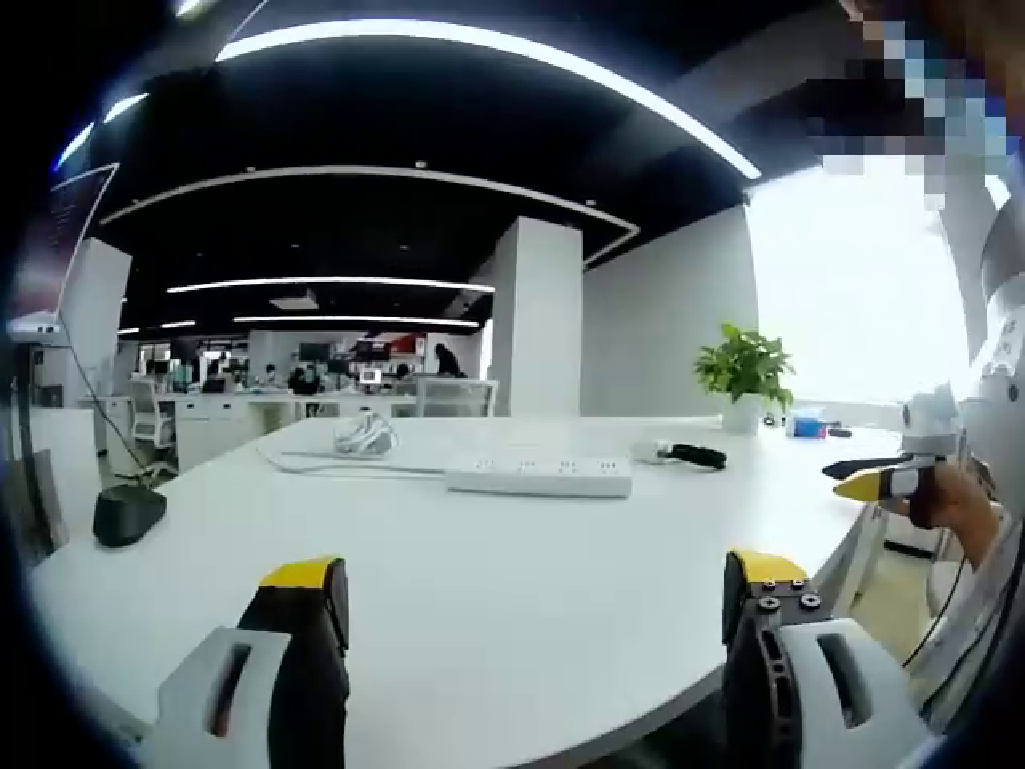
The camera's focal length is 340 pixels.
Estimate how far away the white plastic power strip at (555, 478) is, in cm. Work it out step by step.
Physical span ≈ 20.0 cm
Endpoints: (446, 478), (631, 478)
Span in the image = 631 - 446 = 185 px
Distance = focal length · physical span / span in the image = 340 · 20.0 / 185 = 36.8 cm
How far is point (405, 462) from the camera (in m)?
0.471
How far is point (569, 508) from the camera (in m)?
0.315
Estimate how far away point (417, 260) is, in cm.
422.6
